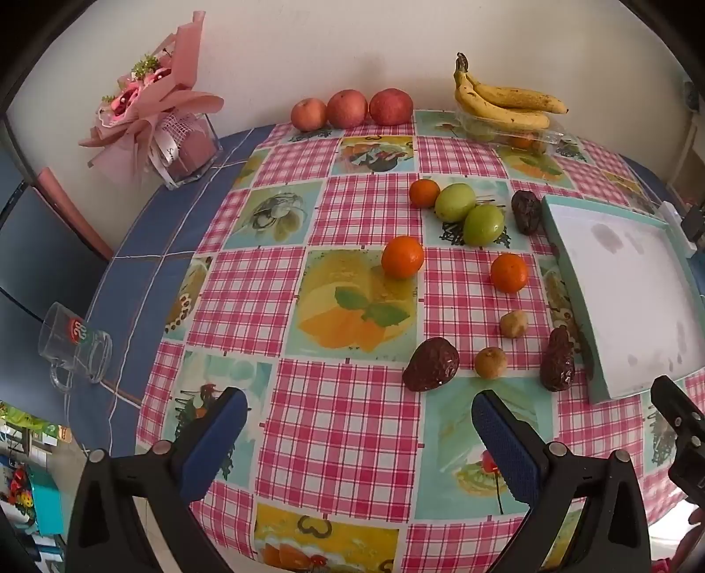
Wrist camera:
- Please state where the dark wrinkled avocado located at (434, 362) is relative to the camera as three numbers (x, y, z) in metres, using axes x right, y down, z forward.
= 0.055, 0.037, 0.183
